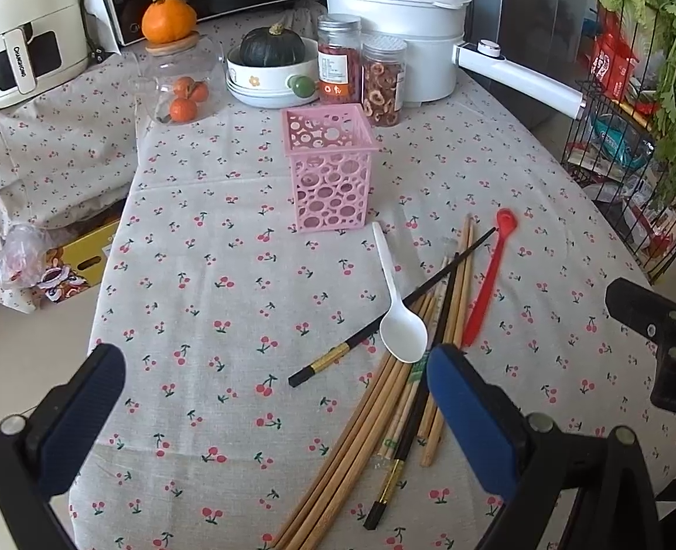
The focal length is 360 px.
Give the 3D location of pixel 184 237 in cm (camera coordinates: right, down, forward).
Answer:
(-15.5, -3.7, 33.9)

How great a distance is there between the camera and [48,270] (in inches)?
21.56

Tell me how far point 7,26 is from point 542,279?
818 mm

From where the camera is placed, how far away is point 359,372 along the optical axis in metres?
0.266

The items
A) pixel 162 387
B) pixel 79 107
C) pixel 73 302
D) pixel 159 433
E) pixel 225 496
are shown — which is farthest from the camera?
pixel 73 302

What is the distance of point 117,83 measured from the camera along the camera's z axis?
1.606 feet

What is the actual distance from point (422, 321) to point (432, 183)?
0.194 m

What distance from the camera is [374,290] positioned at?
310mm

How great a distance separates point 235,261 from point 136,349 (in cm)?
12.2

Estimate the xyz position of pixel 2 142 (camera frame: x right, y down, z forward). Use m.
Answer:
(-0.569, -0.221, 0.384)

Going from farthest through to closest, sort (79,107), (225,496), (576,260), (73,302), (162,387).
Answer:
(73,302) → (79,107) → (576,260) → (162,387) → (225,496)

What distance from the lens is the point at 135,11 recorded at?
0.394m

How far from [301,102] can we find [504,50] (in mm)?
489

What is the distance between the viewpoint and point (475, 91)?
1.817 ft

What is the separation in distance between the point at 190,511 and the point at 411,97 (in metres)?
0.554

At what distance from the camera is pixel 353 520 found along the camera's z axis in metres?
0.197

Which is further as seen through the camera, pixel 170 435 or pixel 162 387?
pixel 162 387

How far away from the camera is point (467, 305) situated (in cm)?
30.2

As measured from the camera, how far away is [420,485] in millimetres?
212

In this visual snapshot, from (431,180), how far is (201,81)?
0.379m

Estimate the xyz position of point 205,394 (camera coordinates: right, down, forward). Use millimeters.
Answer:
(-96, 92, 246)

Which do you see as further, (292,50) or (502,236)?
(292,50)

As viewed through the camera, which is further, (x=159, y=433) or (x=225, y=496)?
(x=159, y=433)
